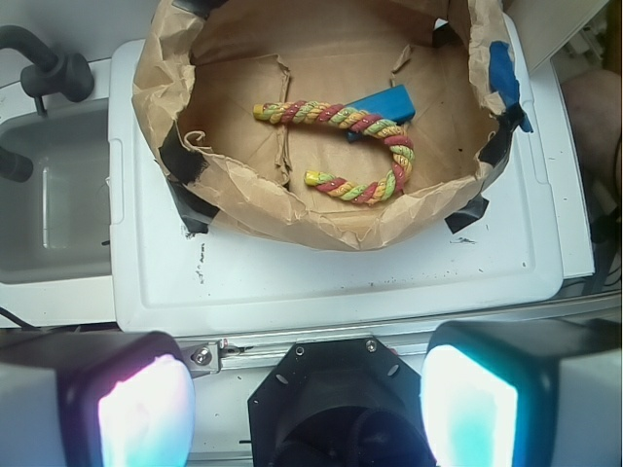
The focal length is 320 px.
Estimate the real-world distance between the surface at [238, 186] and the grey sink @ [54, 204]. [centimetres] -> 34.2 centimetres
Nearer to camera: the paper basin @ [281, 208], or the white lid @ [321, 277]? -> the paper basin
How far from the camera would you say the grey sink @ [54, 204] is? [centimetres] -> 37.6 centimetres
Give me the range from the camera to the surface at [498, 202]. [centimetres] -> 27.7 centimetres
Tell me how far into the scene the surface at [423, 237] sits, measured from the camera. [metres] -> 0.277 metres
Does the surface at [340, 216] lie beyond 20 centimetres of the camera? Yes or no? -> yes
